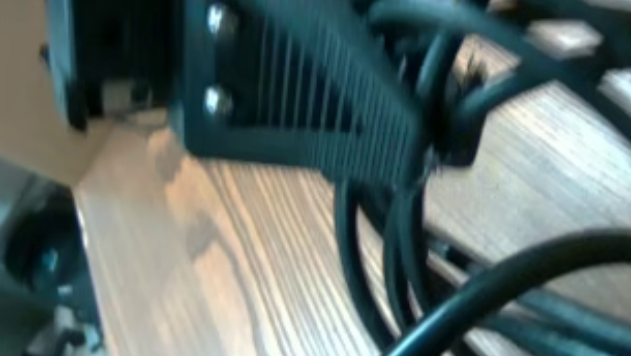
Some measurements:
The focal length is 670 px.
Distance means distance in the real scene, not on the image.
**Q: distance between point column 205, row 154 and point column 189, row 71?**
2.1 centimeters

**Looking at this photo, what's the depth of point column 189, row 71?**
17.0 centimeters

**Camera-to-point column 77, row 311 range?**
227.1 centimeters

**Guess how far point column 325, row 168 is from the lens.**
14.8 centimeters

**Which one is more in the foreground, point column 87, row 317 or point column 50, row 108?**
point column 50, row 108

